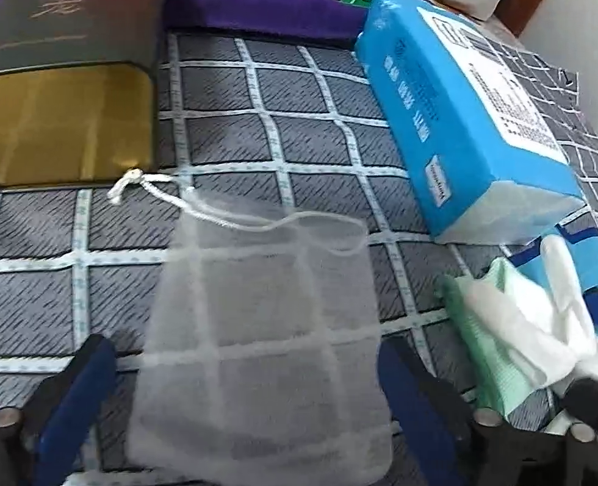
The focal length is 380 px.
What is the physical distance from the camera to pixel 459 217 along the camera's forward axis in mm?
156

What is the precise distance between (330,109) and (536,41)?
669mm

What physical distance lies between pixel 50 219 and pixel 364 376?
0.442ft

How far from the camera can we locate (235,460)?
0.342ft

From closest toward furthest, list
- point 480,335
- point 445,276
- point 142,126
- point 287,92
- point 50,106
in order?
point 50,106 → point 142,126 → point 480,335 → point 445,276 → point 287,92

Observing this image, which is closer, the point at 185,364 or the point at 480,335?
the point at 185,364

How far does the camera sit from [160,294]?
0.405 feet

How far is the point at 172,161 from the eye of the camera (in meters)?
0.152

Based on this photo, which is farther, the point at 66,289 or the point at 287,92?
the point at 287,92

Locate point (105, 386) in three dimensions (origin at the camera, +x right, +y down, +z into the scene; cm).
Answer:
(-5.3, 4.1, 9.0)

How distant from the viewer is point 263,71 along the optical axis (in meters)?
0.199

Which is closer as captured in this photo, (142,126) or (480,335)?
(142,126)

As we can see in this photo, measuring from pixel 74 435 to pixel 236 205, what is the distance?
10.6cm

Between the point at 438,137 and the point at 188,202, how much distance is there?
11.8 centimetres

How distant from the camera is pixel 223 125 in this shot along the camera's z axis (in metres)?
0.170

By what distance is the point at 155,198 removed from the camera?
0.461 feet

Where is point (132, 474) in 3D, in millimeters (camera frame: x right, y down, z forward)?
(-49, 72, 91)

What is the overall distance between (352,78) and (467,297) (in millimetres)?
153

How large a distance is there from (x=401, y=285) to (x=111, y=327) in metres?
0.116

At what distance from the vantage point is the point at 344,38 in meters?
0.230

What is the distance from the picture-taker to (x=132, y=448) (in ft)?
0.313

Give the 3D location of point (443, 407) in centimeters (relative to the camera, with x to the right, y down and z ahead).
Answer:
(3.3, 3.6, 7.3)

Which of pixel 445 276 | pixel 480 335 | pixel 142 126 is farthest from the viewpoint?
pixel 445 276
